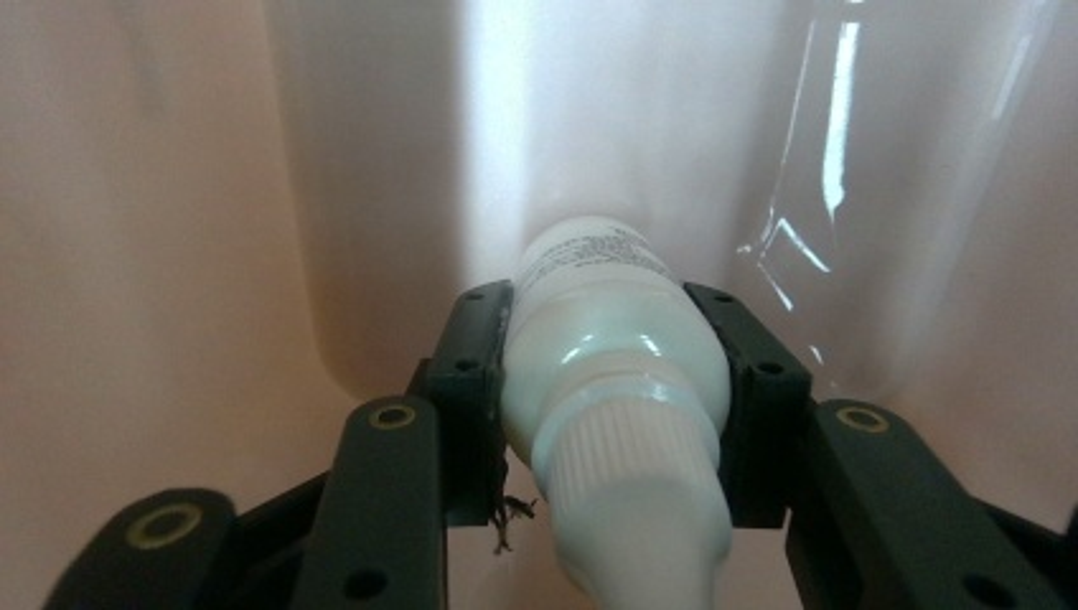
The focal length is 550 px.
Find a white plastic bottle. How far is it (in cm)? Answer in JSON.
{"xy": [616, 395], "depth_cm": 6.7}
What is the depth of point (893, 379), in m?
0.13
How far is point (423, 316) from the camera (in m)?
0.13
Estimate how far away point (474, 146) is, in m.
0.11
